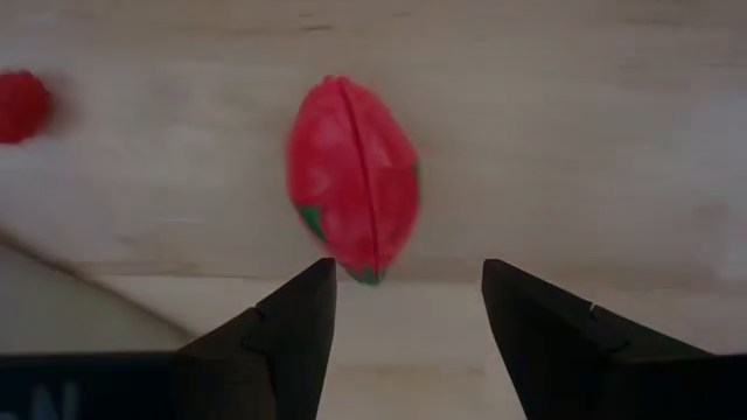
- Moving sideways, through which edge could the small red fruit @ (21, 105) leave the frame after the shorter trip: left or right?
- Left
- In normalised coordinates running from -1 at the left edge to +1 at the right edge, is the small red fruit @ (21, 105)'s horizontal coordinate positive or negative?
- Negative
